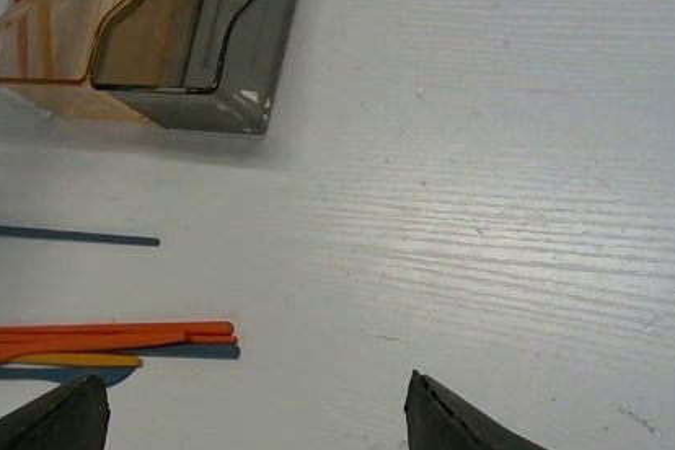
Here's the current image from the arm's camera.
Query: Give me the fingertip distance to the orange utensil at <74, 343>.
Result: Roughly 272 mm
